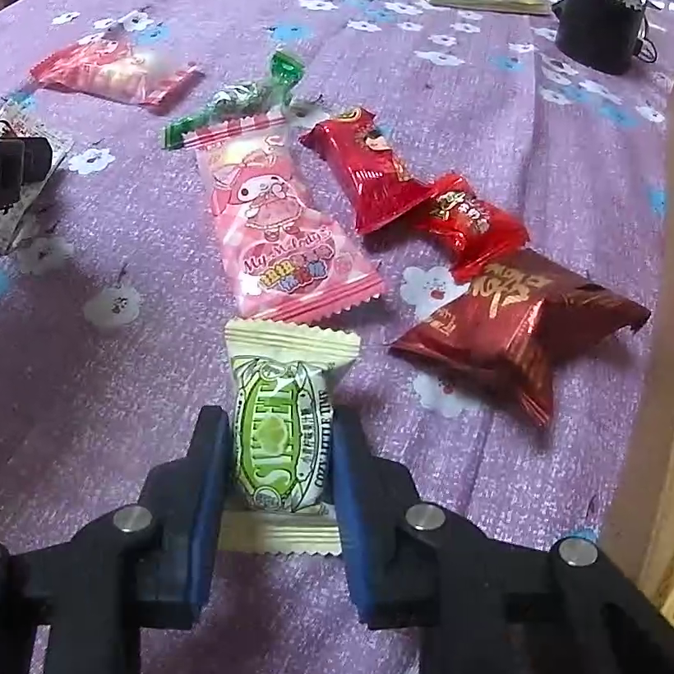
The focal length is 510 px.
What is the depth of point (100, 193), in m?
0.189
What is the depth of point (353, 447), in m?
0.101
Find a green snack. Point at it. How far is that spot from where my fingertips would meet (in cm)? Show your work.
Where the fingertips would meet: pixel (282, 427), depth ~ 12.9 cm
Green snack: pixel (284, 364), depth ~ 11.8 cm
Ahead = object depth - fingertip depth = 11.8 - 12.9 = -1.1 cm
Right of the fingertips ~ 0.0 cm
Down from the fingertips ~ -1.9 cm
Straight-line distance = sqrt(ahead**2 + right**2 + down**2) = sqrt((-1.1)**2 + 0.0**2 + (-1.9)**2) = 2.2 cm
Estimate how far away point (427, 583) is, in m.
0.065
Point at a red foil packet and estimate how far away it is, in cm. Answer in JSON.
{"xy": [380, 189], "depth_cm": 16.8}
